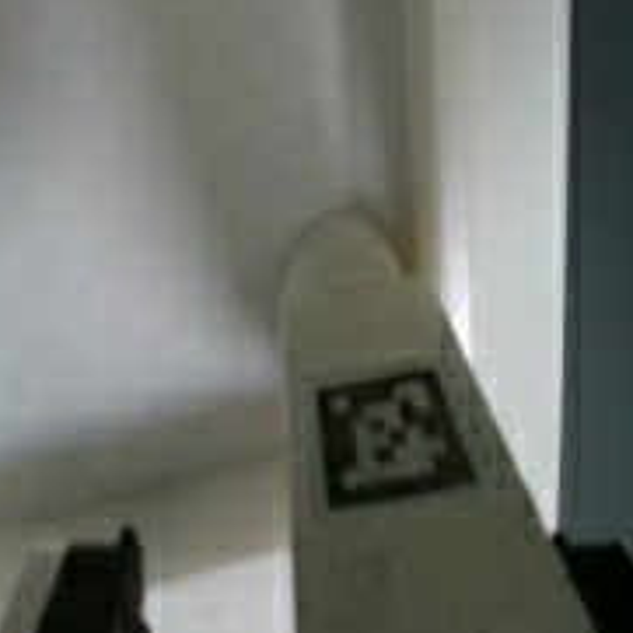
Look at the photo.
farther item, the spot at (x=243, y=456) vs the spot at (x=519, y=159) ... The spot at (x=243, y=456).
straight-line distance the spot at (x=260, y=113) to the spot at (x=519, y=159) ... 59 mm.
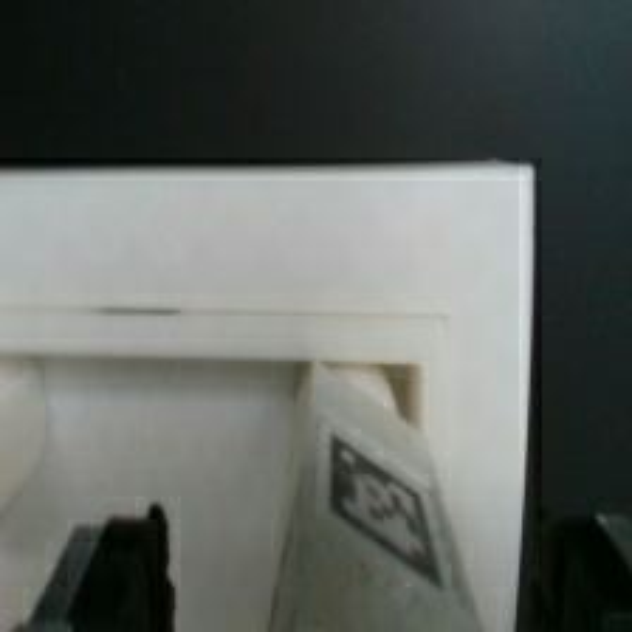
straight-line distance the spot at (x=122, y=269) to the spot at (x=12, y=252) ... 29 mm.
